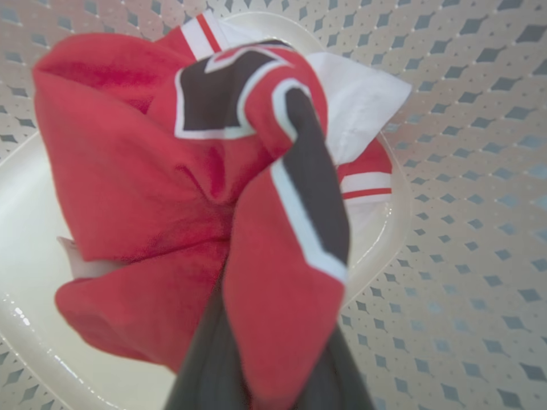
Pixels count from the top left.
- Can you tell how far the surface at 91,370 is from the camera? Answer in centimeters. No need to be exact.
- 17 cm.
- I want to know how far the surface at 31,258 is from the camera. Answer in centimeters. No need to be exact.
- 17 cm.
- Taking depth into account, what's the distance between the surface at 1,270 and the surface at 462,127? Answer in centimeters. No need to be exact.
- 27 cm.
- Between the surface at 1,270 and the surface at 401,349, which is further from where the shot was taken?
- The surface at 1,270.
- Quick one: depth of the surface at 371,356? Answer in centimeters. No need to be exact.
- 14 cm.
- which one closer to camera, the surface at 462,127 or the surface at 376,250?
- The surface at 462,127.
